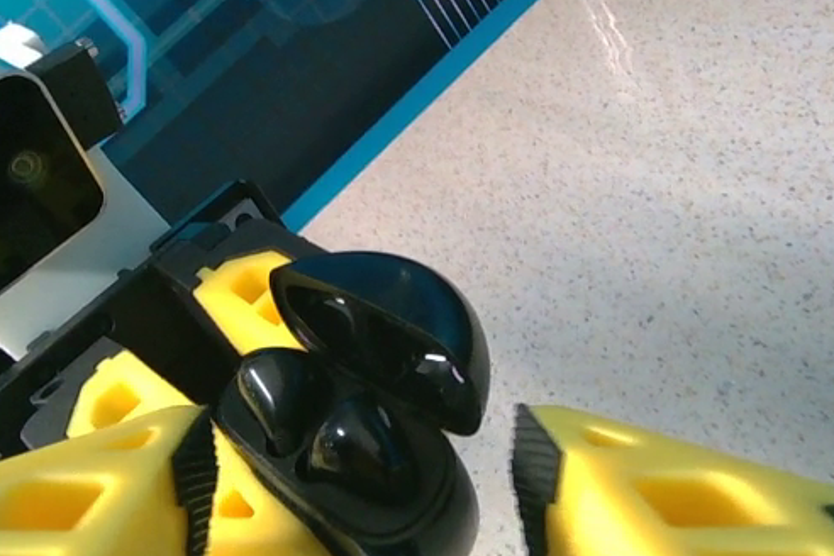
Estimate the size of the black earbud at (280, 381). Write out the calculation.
Real span ≈ 1.5 cm
Opposite edges: (265, 350), (307, 435)
Span in the image = √((307 - 265)² + (435 - 350)²) = 95 px
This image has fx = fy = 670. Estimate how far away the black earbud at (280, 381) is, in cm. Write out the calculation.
Depth = focal length · real span / span in the image = 670 · 1.5 / 95 = 10.6 cm
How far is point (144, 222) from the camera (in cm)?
18.3
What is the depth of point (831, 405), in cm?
32.6
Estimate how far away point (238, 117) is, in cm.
75.9
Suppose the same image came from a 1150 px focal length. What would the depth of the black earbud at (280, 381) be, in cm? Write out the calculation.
Depth = focal length · real span / span in the image = 1150 · 1.5 / 95 = 18.2 cm
